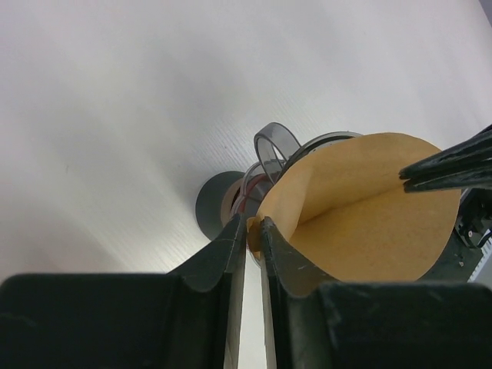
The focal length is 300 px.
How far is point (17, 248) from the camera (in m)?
0.282
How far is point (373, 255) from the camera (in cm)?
15.6
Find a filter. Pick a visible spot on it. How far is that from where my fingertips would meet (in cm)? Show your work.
Where the fingertips would meet: at (251, 223), depth ≈ 14.9 cm
Filter: at (361, 219), depth ≈ 16.8 cm
Forward = object depth − fingertip depth = 16.8 − 14.9 = 1.9 cm
Right of the fingertips ≈ 6.2 cm
Down from the fingertips ≈ 0.0 cm
Distance = √(forward² + right² + down²) = √(1.9² + 6.2² + 0.0²) = 6.5 cm
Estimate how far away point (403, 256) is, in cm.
15.0
